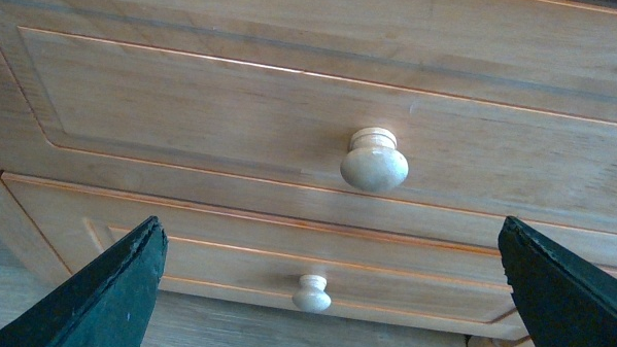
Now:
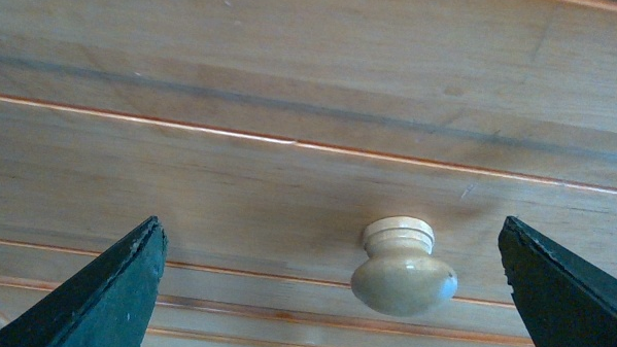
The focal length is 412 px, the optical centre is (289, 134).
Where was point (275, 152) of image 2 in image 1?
[291, 79]
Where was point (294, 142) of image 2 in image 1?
[302, 71]
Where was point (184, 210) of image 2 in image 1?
[233, 124]
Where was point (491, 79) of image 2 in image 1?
[411, 28]
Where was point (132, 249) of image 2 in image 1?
on the gripper
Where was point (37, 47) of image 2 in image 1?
[161, 13]
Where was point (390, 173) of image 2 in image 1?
[362, 93]
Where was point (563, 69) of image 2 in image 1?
[450, 21]
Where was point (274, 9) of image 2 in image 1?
out of view
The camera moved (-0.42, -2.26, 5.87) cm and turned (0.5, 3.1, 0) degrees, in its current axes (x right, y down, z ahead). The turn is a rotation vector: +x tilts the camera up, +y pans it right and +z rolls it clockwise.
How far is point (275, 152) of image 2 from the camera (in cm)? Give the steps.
In image 1: (291, 79)
Lens distortion: small
Corrected for the turn = (291, 79) rotated by (-0.5, -3.1, 0) degrees = (269, 83)
Parallax in y = 83 - 152 = -69 px
Pixels from centre = 83 - 134 = -51 px
Depth = (focal length × move down - pixels from centre × move ahead) / parallax = (412 × (-2.26) - (-51) × 5.87) / (-69) = (-931.12 - (-299.37)) / (-69) = -631.75 / (-69) = 9.2 cm
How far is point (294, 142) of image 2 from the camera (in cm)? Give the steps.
In image 1: (302, 71)
Lens distortion: small
Corrected for the turn = (302, 71) rotated by (-0.5, -3.1, 0) degrees = (280, 75)
Parallax in y = 75 - 142 = -67 px
Pixels from centre = 75 - 134 = -59 px
Depth = (focal length × move down - pixels from centre × move ahead) / parallax = (412 × (-2.26) - (-59) × 5.87) / (-67) = (-931.12 - (-346.33)) / (-67) = -584.79 / (-67) = 8.7 cm
